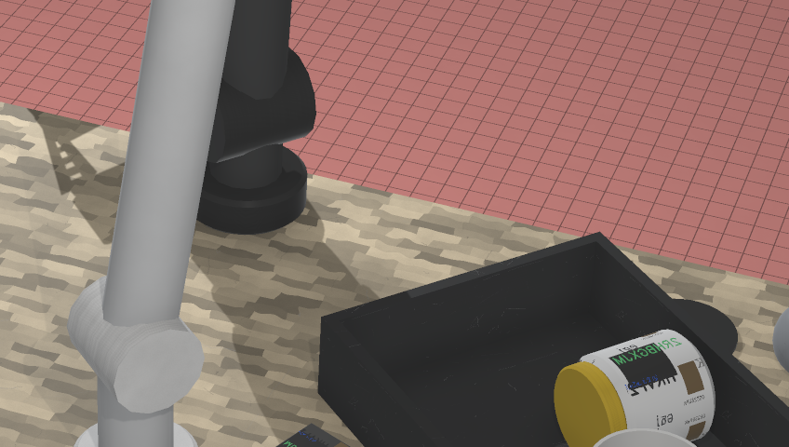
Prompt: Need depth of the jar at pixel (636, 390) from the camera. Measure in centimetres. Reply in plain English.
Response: Estimated at 199 centimeters.

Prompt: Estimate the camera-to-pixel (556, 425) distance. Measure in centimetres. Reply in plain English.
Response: Depth: 208 centimeters.

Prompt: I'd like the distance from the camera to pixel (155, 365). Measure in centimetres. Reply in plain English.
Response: Roughly 189 centimeters from the viewpoint.

